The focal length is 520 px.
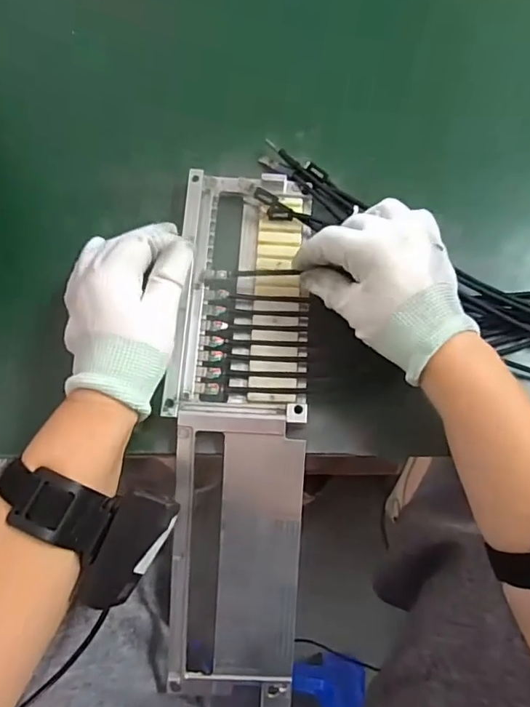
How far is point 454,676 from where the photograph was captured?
1.157ft

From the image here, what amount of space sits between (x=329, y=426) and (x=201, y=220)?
0.188 m

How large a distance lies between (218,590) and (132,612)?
0.065 meters

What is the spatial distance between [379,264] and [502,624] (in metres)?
0.252

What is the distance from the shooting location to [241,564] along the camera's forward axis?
0.359 metres

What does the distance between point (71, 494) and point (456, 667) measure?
0.944 feet

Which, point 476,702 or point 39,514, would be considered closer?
point 39,514

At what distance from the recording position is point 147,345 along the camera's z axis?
1.108 ft

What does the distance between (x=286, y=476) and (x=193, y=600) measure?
0.110 m

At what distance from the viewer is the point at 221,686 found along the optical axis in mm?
365

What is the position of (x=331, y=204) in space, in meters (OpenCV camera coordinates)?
(0.055, -0.122, 0.425)

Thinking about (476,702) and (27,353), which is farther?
(27,353)

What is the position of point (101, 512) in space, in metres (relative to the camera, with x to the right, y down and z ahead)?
(-0.096, 0.094, 0.309)

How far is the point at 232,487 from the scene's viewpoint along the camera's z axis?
0.357 metres

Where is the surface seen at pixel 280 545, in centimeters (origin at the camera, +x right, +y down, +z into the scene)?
(1.1, 13.4, 35.7)

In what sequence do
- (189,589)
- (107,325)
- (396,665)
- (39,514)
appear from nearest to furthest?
(39,514) < (107,325) < (189,589) < (396,665)

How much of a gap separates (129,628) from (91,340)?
206 mm

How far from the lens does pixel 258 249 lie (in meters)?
0.409

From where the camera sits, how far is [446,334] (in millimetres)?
305

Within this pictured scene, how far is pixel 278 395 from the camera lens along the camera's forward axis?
0.368m

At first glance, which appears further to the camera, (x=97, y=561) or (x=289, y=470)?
(x=289, y=470)

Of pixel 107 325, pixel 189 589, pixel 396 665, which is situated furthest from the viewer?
pixel 396 665

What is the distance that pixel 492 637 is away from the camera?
1.102 ft
